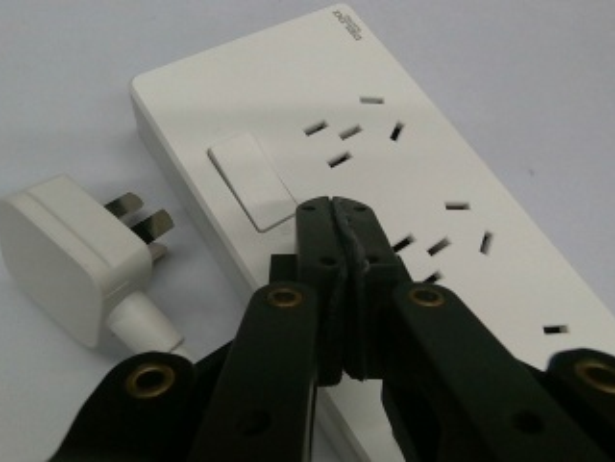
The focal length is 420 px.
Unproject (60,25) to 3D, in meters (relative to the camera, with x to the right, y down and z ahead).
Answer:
(-0.094, -0.078, 0.157)

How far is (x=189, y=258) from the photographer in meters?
0.132

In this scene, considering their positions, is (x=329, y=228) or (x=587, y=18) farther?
(x=587, y=18)

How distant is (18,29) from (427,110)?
152 mm

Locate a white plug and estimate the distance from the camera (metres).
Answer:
(75, 255), 0.090 metres

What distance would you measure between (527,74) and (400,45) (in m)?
0.061

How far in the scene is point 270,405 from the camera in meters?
0.052

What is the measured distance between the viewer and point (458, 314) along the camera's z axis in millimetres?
69

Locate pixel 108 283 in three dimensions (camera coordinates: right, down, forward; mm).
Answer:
(-45, 12, 93)

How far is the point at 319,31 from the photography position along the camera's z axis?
0.476 ft

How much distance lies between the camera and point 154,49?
16.0cm

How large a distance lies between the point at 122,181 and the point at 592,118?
0.653 ft

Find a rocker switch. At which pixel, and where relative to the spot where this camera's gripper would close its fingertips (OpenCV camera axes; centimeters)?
(250, 179), offset (-2.4, -1.6, 0.5)

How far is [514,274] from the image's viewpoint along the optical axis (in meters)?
0.122

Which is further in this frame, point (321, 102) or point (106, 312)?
point (321, 102)

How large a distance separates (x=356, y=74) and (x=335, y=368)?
0.100 meters

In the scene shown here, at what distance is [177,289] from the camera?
5.04 inches

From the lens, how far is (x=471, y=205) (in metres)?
0.128

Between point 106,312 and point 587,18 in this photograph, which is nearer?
point 106,312
